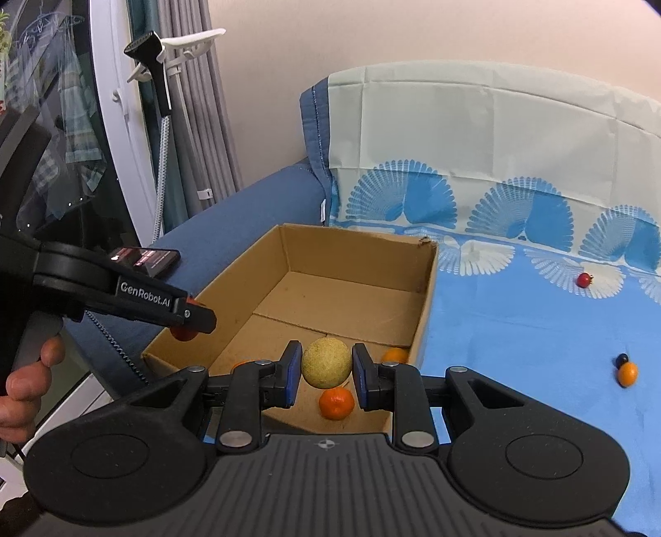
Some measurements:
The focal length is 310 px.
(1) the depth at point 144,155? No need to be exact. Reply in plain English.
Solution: Point 144,155 sits about 93 centimeters away.
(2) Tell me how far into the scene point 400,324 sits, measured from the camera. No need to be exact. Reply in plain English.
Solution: It's about 46 centimeters away.
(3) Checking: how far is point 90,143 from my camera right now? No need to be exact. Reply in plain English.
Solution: Somewhere near 100 centimeters.
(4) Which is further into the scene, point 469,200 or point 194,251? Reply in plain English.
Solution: Point 469,200 is more distant.
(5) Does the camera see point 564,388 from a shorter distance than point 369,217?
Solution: yep
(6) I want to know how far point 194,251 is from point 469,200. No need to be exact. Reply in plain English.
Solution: Around 57 centimeters, point to point.
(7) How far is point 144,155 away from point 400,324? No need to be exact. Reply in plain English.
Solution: It comes to 105 centimeters.
